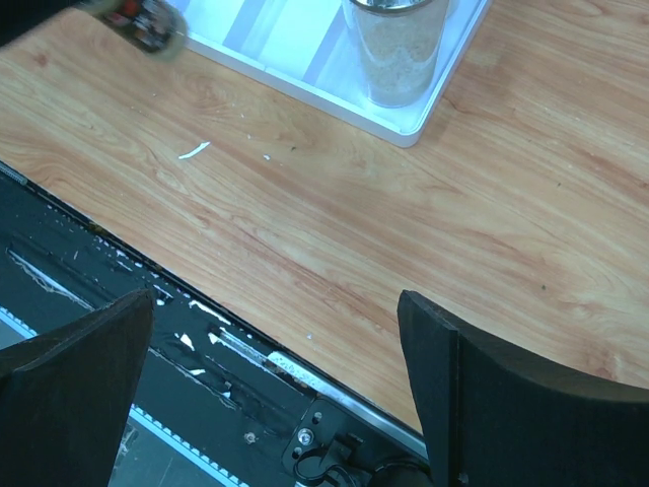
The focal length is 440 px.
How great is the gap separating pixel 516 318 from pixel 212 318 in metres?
0.257

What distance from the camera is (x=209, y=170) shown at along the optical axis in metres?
0.399

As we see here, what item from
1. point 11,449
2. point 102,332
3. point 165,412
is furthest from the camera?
point 165,412

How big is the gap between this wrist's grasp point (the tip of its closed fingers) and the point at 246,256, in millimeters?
247

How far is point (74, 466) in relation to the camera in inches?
3.60

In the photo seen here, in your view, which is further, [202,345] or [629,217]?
[202,345]

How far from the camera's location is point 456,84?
1.209ft

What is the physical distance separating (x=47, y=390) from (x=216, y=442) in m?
0.341

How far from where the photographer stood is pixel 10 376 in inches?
2.80

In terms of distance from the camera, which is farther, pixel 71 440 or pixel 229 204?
pixel 229 204

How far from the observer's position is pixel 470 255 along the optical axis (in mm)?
361

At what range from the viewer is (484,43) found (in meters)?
0.366

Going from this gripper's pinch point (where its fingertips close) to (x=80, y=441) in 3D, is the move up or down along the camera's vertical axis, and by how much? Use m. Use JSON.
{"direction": "down", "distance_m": 0.026}

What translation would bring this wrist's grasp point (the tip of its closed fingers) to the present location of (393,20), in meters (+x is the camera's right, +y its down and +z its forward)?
(0.054, -0.138, 0.087)

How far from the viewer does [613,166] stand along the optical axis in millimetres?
348

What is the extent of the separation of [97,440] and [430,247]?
0.993 feet

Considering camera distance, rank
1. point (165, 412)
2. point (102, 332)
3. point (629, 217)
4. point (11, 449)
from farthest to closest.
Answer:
point (165, 412) > point (629, 217) > point (102, 332) > point (11, 449)

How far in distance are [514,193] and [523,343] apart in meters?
0.118

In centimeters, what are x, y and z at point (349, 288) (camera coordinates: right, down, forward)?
(2.0, 3.8, 37.4)

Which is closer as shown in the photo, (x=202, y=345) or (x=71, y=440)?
(x=71, y=440)

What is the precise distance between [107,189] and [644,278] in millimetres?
465

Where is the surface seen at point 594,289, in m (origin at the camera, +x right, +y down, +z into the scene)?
(0.205, 0.035, 0.346)

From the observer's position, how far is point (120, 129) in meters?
0.416

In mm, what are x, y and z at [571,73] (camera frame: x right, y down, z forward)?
(194, -134, 355)

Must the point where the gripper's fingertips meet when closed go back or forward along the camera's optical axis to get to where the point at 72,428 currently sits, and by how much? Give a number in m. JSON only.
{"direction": "back", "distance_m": 0.058}

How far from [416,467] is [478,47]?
0.341m

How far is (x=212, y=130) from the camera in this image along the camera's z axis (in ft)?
1.313
